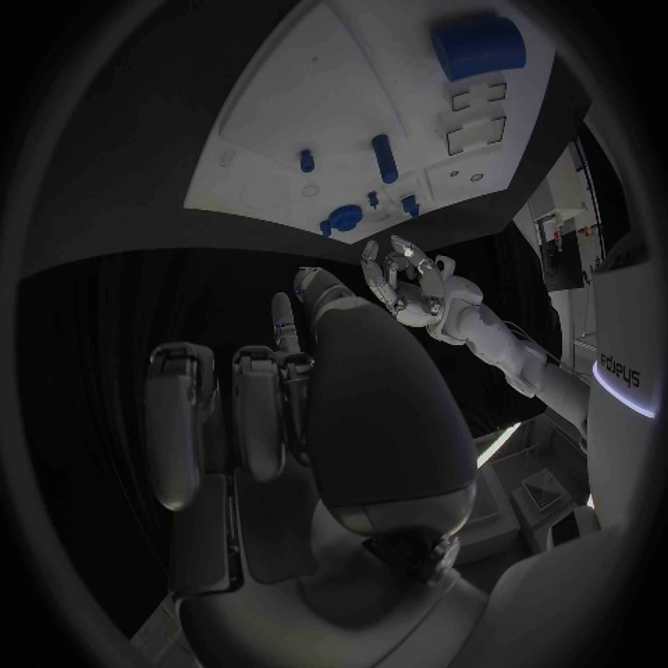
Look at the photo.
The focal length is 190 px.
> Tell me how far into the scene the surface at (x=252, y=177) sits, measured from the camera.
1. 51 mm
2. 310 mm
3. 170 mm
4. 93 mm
3
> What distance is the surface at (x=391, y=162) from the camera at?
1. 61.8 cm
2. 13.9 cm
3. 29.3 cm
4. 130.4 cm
2
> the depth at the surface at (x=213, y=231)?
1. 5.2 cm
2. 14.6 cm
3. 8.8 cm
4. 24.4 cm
4
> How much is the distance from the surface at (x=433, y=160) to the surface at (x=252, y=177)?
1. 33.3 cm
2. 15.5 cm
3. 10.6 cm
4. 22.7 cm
4
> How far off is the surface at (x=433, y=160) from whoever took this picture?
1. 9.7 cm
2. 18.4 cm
2
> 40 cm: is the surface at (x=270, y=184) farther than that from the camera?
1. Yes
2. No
2
